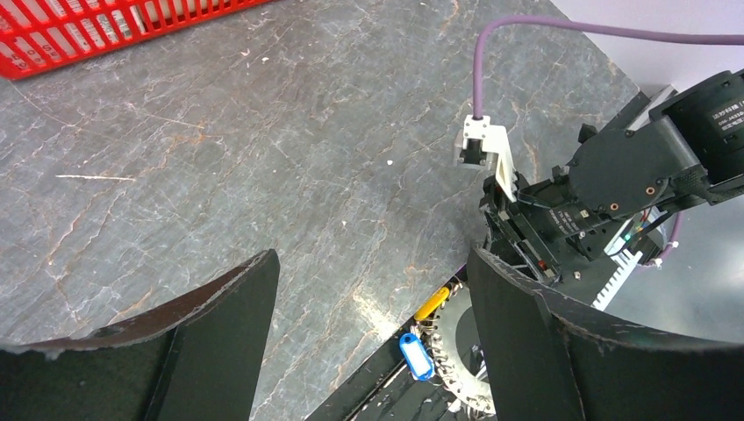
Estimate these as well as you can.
How far away does the yellow key sit from the point where this was shot? In mm, please. Leave out the unit.
Answer: 418
Does the yellow key lie on the left-hand or right-hand side of the gripper?
Answer: right
